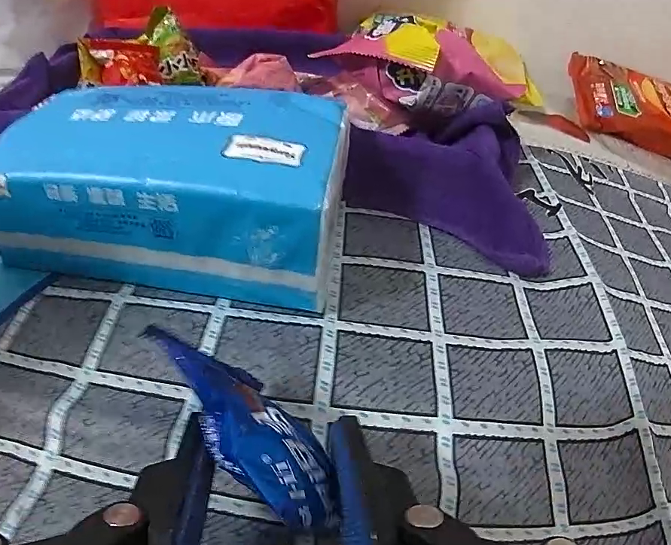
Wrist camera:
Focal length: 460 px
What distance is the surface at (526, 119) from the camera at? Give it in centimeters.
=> 37.8 cm.
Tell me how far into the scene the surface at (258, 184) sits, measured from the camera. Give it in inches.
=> The camera is 5.7 in from the surface at (258, 184).
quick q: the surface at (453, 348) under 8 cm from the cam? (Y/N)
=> N
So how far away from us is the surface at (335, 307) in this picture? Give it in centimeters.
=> I'd say 18.6 cm.
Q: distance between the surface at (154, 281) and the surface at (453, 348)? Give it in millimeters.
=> My estimate is 122 mm.
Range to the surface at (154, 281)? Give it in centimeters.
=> 17.9 cm.
